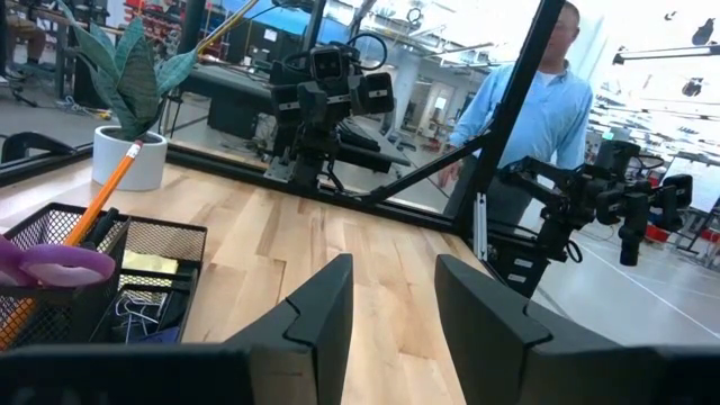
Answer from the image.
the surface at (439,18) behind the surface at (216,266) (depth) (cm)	344.2
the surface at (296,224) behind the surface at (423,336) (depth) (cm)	17.1
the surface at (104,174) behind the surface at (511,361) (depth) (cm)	45.1
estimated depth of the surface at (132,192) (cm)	51.8
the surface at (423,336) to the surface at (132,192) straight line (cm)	44.6
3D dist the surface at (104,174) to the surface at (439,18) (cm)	404.5
